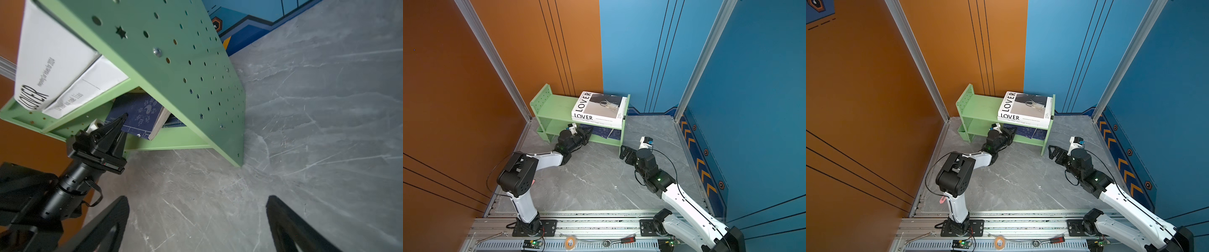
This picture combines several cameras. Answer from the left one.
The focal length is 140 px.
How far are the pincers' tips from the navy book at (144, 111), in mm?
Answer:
210 mm
